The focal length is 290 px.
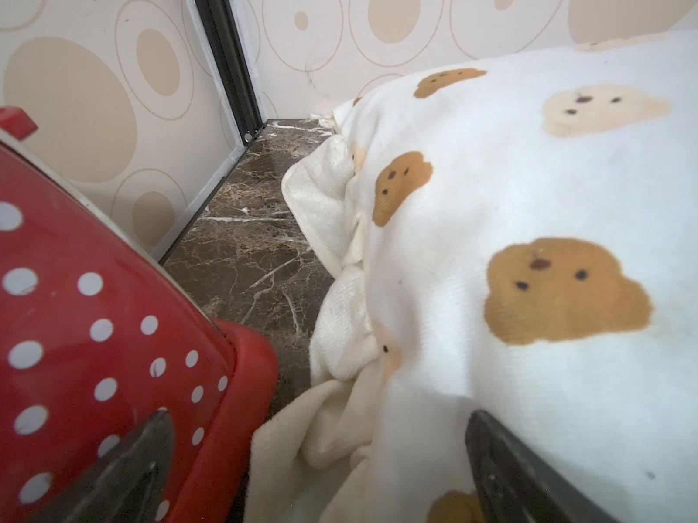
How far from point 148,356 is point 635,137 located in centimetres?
18.6

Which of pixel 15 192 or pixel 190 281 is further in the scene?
pixel 190 281

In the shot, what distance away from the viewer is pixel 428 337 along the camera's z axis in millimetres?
106

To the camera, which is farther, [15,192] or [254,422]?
[254,422]

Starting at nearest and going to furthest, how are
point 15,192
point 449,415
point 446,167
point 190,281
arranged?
point 15,192, point 449,415, point 446,167, point 190,281

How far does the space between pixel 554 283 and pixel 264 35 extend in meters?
0.44

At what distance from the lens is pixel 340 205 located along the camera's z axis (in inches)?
9.65

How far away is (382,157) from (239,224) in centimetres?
16.5

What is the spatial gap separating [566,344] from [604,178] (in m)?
0.06

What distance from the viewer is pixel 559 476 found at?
0.239 ft

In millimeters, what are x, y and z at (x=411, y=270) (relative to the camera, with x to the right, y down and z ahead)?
(25, 3, 122)

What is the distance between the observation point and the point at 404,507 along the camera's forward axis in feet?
0.32

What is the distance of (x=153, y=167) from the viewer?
1.015 feet

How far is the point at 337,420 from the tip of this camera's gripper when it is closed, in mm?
48

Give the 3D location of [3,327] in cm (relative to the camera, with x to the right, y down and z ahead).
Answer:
(-8.2, 1.5, 6.2)

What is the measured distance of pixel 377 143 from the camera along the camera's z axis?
18.7 centimetres

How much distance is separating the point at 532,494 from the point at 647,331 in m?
0.05

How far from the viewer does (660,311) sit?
8.5cm

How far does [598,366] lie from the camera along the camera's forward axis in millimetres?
83

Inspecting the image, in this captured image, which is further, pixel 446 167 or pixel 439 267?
pixel 446 167

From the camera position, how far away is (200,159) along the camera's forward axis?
37.9 cm

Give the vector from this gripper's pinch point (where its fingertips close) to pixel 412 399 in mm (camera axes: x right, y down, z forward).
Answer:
(31, -5, 9)

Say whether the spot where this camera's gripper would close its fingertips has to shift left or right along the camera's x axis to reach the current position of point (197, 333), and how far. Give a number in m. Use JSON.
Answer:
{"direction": "left", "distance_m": 0.054}

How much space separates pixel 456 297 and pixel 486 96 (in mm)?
105

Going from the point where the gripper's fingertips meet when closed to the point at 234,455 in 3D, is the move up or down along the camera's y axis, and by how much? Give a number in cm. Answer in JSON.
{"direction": "down", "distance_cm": 3.2}

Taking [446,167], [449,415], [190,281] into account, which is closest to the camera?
[449,415]

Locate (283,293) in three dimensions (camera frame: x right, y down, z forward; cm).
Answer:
(-5.1, 2.3, 22.2)
